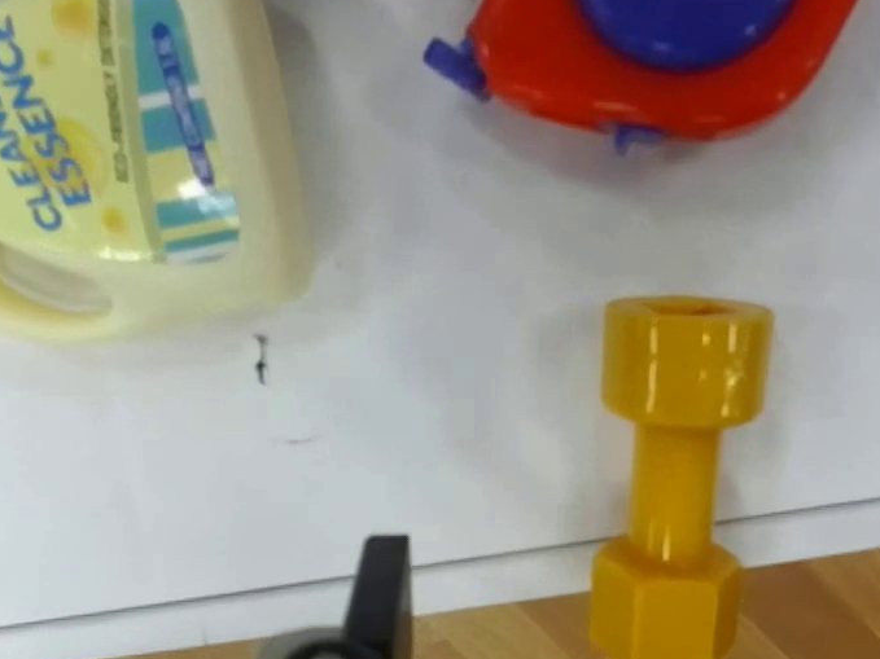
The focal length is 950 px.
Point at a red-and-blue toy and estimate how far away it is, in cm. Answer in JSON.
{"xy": [664, 62], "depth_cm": 14.4}
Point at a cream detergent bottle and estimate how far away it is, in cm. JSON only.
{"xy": [69, 154], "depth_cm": 15.0}
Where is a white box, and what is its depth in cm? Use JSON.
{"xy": [119, 502], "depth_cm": 20.2}
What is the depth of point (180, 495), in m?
0.20
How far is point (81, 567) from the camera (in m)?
0.21
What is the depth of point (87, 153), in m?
0.15
